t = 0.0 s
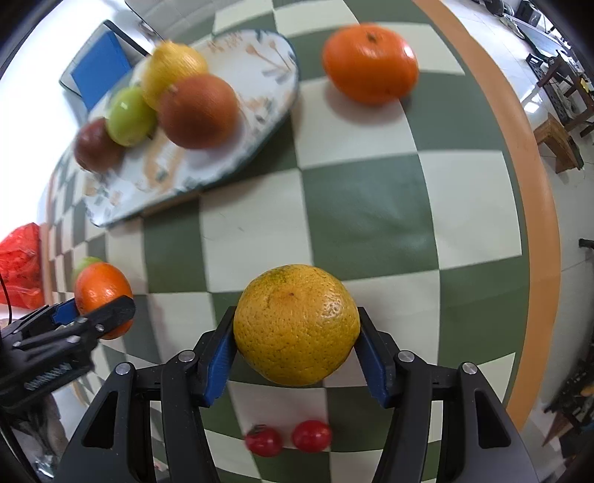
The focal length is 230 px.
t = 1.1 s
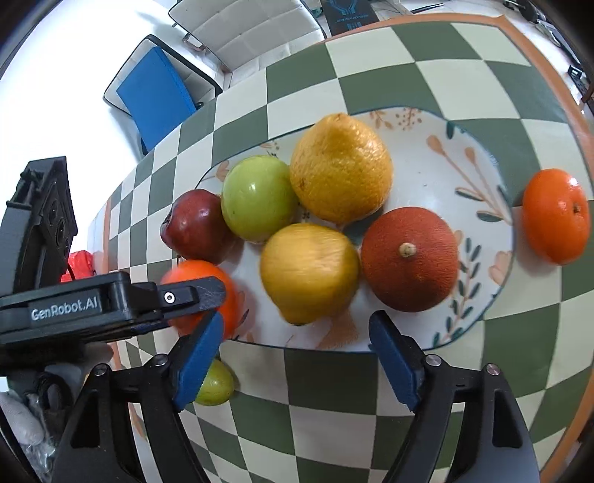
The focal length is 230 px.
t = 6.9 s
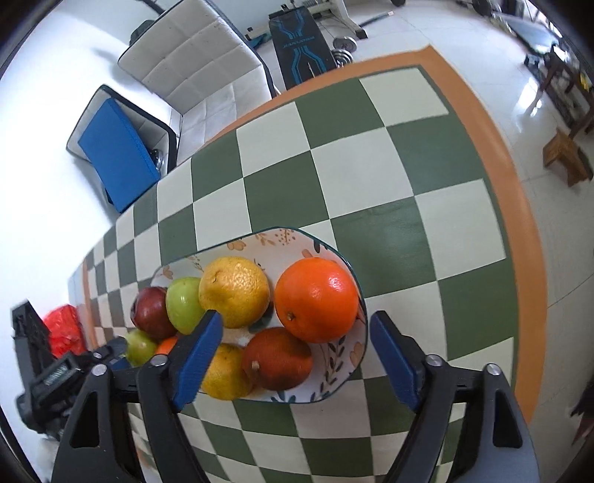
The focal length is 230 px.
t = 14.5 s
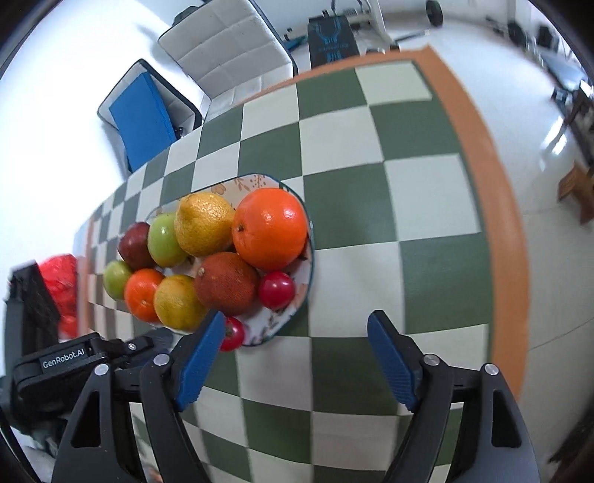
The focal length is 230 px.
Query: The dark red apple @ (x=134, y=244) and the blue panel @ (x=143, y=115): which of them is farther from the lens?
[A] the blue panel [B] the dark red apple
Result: A
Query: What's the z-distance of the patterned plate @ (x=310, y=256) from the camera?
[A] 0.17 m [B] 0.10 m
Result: A
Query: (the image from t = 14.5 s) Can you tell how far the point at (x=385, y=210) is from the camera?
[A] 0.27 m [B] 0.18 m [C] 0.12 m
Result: B
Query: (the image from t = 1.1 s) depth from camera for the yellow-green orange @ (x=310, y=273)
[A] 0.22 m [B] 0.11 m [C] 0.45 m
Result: B
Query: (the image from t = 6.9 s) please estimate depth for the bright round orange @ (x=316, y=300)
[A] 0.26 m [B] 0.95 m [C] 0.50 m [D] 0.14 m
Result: D
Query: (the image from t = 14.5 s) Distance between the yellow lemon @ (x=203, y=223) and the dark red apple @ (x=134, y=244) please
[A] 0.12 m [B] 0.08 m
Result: A
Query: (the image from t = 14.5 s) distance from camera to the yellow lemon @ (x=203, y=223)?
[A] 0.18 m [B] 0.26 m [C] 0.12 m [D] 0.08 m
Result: A
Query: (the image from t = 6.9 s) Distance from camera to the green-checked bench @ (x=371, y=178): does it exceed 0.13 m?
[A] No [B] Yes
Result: B
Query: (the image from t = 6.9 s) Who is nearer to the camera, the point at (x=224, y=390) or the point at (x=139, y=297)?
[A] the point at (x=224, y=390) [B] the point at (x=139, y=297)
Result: A
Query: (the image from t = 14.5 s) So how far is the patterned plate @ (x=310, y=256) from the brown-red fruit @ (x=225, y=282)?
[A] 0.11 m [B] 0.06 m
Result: B
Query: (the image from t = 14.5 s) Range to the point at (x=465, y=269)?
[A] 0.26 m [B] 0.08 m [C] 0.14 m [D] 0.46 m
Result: C
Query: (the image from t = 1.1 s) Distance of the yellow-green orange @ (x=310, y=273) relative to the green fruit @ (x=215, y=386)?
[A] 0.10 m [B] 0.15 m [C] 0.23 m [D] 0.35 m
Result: B
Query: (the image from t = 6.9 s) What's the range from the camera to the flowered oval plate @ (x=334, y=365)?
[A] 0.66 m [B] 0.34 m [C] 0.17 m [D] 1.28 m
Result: C
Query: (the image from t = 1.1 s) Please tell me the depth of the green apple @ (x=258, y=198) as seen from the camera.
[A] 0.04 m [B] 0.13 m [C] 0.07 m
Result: B
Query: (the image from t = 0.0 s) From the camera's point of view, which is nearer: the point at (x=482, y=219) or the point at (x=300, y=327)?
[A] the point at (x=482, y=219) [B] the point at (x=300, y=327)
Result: B
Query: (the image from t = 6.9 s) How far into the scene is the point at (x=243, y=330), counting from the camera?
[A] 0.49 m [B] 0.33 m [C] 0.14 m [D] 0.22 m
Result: D
